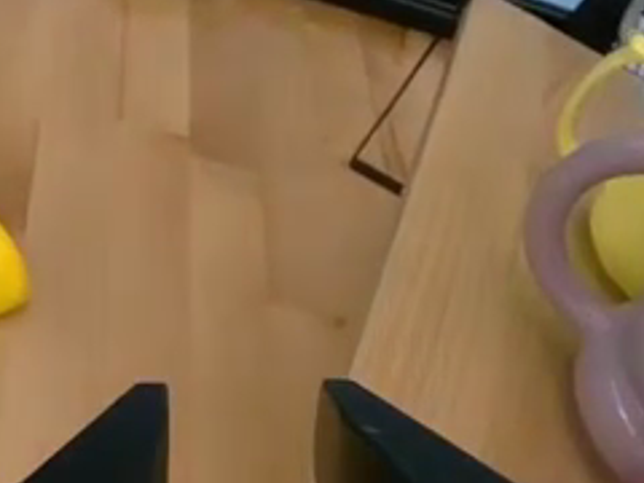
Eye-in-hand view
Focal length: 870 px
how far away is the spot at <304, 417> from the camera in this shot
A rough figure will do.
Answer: About 0.46 meters from the camera.
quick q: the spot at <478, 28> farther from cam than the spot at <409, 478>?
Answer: Yes.
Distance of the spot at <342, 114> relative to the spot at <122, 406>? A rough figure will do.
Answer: I get 0.56 meters.
